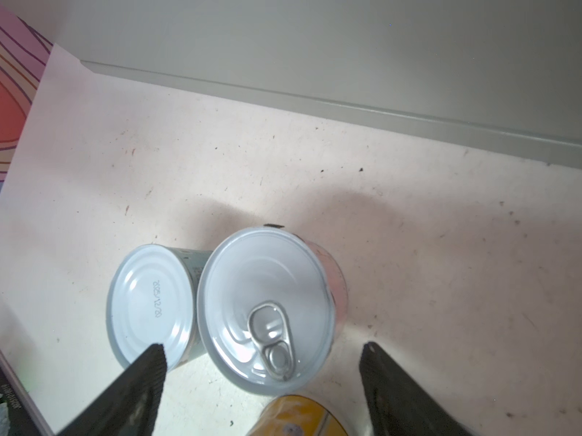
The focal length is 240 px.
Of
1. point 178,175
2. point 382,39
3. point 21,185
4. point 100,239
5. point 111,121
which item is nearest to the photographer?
point 382,39

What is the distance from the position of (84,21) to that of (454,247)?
32.7cm

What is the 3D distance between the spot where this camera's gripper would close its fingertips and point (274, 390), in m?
0.032

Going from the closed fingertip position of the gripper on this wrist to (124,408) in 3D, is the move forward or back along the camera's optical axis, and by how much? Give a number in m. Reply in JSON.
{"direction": "back", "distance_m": 0.032}

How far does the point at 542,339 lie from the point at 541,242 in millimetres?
45

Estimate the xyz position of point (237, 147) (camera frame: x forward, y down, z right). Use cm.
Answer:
(21.5, -5.9, -4.9)

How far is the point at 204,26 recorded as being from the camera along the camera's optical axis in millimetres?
144

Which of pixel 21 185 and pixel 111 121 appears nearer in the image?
pixel 111 121

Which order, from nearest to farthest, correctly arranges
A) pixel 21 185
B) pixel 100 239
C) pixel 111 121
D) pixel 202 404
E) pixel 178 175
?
pixel 202 404, pixel 178 175, pixel 100 239, pixel 111 121, pixel 21 185

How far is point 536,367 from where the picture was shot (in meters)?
0.137

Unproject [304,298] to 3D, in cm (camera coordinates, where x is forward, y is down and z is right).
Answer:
(11.6, 3.5, 0.5)

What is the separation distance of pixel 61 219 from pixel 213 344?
31.0cm

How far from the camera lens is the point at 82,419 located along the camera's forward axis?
0.055 metres

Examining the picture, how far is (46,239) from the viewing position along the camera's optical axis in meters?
0.290

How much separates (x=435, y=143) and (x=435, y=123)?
0.017 meters

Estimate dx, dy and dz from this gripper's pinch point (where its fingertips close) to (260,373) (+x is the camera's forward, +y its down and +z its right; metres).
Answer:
(0.023, 0.020, -0.002)

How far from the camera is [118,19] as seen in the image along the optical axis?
0.561ft

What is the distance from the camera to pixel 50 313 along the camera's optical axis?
0.866ft

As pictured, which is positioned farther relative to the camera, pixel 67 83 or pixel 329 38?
pixel 67 83

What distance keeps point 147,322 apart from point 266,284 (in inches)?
3.32

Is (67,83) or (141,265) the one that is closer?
(141,265)

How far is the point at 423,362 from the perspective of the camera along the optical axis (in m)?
0.150

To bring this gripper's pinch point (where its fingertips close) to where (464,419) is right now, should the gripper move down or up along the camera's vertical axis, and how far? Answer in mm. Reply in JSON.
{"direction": "down", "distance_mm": 49}

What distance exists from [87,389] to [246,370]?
23.3cm

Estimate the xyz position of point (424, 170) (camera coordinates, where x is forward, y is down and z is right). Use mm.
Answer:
(166, -28, 83)

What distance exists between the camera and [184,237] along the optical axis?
218 mm

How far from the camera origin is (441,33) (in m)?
0.100
